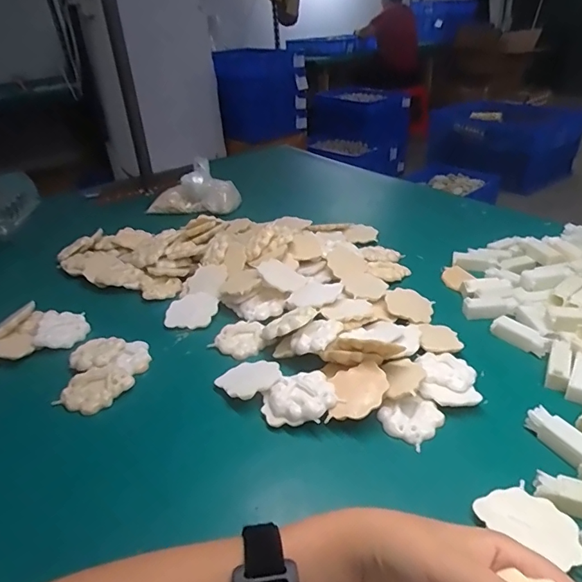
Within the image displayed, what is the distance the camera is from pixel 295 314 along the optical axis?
525 mm

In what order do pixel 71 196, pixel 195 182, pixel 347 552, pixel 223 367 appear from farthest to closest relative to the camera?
pixel 71 196 > pixel 195 182 > pixel 223 367 > pixel 347 552

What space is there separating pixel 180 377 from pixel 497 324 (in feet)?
1.176

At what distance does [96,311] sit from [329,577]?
479mm

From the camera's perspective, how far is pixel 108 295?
0.672 meters

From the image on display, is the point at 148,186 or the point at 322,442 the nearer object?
the point at 322,442

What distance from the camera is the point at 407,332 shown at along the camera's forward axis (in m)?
0.523

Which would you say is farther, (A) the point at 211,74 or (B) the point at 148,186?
(A) the point at 211,74

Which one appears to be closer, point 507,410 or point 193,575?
point 193,575

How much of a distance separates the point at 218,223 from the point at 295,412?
0.403m

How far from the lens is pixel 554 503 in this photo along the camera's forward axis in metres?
0.348

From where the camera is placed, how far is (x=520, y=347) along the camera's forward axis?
0.520 metres

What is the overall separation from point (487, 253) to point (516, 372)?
0.246 m

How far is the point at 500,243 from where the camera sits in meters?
0.711

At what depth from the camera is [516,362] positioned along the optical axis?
19.81 inches

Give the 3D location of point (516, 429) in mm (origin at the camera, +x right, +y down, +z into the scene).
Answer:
(200, 123, 422)

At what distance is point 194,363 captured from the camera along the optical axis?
52.8 centimetres

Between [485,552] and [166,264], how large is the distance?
21.65 inches

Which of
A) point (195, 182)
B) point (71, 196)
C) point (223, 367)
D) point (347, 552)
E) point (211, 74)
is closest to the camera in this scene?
point (347, 552)

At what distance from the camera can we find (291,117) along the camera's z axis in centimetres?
271.0

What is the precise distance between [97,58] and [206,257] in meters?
1.828

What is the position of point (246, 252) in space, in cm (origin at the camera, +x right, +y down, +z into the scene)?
(-6.2, -5.5, 67.0)

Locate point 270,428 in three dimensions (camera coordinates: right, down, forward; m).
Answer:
(-0.019, 0.127, 0.443)
